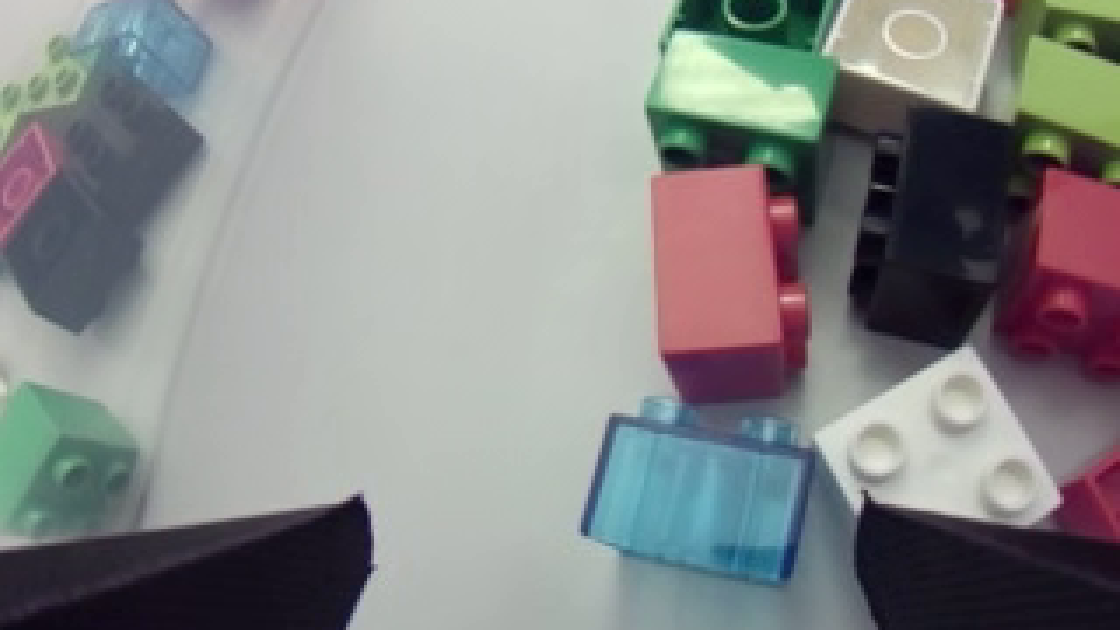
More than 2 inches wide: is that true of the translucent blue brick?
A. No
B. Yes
A
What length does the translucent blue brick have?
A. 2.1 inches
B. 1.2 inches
B
